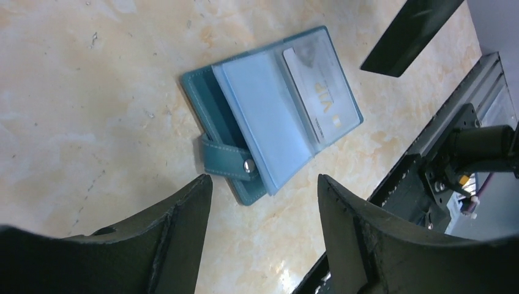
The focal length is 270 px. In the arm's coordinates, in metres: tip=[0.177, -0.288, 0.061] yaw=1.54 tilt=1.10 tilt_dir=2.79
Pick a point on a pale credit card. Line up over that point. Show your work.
Pale credit card: pixel (310, 58)
Going straight down, the gripper lands at: (229, 182)
Offset right in the image ≈ 0.069 m
Offset up in the image ≈ 0.107 m
Image right, in the arm's axes = (cos(yaw), sin(yaw)) = (cos(1.54), sin(1.54)) = (0.031, 1.000)
Image up, in the arm's axes = (-sin(yaw), cos(yaw)) = (-1.000, 0.031)
Move = offset right · image right + offset up · image up = 0.069 · (0.031, 1.000) + 0.107 · (-1.000, 0.031) = (-0.105, 0.072) m
New position = tip + move = (0.177, -0.288) + (-0.105, 0.072) = (0.072, -0.216) m
Length of the move = √((-0.105)² + 0.072²) = 0.127 m
Lined up before the move (within 0.02 m)? 0.127 ≥ 0.02, so no
